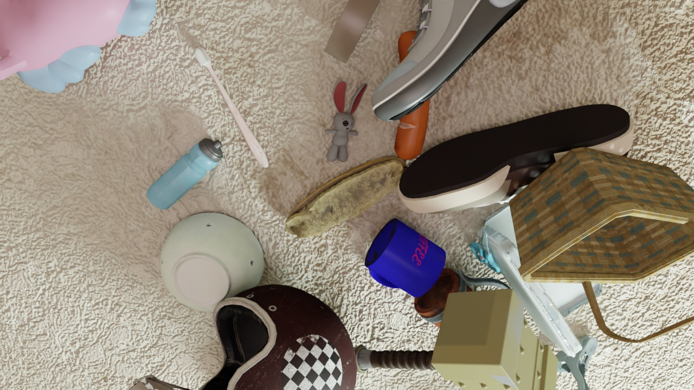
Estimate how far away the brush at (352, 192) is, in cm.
69.2
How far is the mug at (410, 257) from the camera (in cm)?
71.0
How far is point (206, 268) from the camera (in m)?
0.687
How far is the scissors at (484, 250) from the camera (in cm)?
66.9
